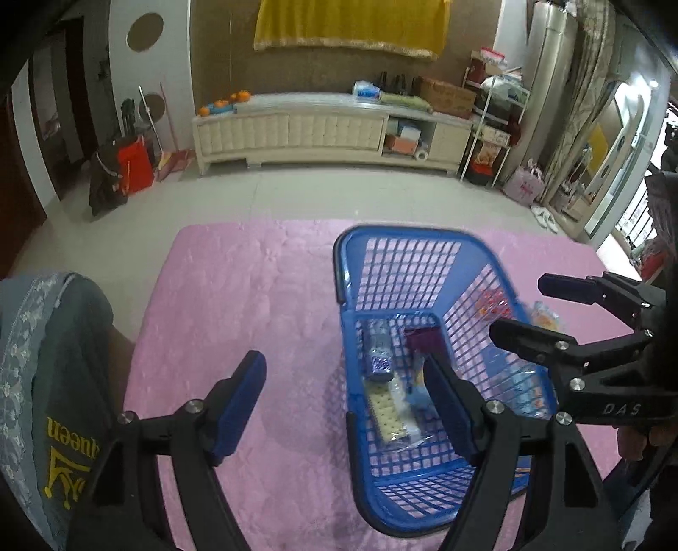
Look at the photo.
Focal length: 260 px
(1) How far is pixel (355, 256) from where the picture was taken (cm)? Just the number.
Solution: 26.0
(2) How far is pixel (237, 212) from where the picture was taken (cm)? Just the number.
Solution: 111.0
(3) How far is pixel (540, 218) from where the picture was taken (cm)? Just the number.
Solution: 139.8
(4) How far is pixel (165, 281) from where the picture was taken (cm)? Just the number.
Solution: 33.4
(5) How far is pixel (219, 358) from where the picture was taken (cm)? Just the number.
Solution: 27.5
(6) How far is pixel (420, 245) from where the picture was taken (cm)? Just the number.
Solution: 26.2
